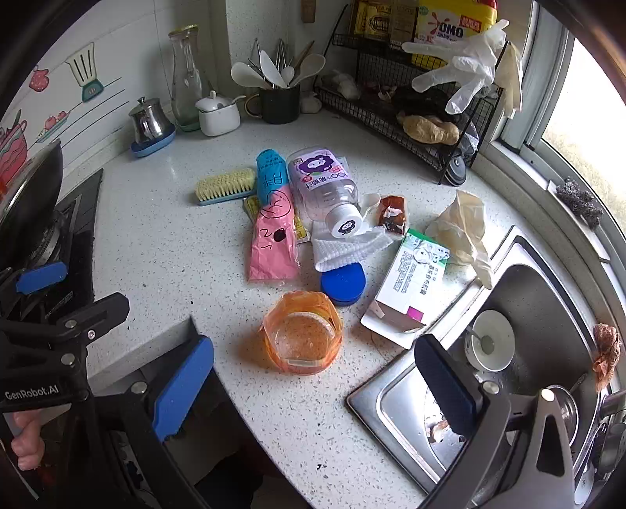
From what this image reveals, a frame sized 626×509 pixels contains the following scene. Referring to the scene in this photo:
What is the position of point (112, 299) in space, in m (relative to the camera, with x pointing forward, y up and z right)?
(0.092, -0.018, -0.108)

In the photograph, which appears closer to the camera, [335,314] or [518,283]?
[335,314]

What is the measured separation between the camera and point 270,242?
9.69 inches

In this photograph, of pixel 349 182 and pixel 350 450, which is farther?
pixel 349 182

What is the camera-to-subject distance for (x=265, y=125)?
43.1cm

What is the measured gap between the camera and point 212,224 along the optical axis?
28.0 cm

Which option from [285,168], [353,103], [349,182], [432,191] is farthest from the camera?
[353,103]

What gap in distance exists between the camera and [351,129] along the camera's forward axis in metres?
0.43

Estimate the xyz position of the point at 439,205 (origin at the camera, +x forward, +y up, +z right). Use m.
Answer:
(0.317, 0.092, 0.188)

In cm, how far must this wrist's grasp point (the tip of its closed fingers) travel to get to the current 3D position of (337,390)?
9.2

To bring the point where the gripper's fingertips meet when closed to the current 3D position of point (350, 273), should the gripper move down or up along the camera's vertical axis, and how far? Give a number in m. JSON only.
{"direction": "up", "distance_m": 0.030}

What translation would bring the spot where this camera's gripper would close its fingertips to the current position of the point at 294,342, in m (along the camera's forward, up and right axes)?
(0.074, -0.032, -0.019)

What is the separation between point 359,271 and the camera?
226mm

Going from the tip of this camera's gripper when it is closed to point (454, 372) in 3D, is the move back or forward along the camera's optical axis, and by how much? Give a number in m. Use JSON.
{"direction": "back", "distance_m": 0.056}

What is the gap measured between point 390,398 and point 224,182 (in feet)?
1.03

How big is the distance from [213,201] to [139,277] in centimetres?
14.1

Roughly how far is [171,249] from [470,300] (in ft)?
1.20

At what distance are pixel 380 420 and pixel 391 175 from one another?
1.106 ft

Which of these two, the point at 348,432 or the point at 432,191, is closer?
the point at 348,432

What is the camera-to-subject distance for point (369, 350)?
0.672ft

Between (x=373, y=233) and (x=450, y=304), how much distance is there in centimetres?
11.9

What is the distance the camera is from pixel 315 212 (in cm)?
25.9

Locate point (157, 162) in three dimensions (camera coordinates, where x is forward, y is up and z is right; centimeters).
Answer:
(36.8, 21.0, -31.8)

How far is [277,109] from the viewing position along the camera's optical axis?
0.41 meters

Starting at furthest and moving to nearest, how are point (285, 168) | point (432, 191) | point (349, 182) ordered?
point (432, 191) → point (285, 168) → point (349, 182)

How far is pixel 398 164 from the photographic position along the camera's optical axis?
0.37 meters

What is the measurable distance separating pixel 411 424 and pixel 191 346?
194mm
